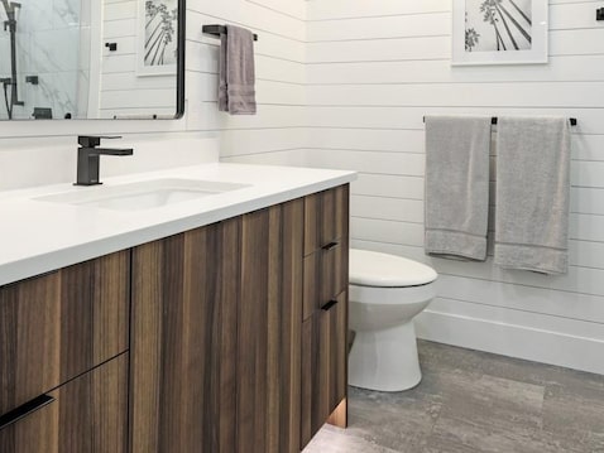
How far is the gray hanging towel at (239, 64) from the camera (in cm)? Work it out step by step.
Edge pixels: (237, 26), (237, 114)
True span ≈ 34.4 cm
Span in pixels = 114 - 26 = 88 px
Focal length ≈ 560 px
Depth = focal length × true span / span in pixels = 560 × 34.4 / 88 = 218.9 cm
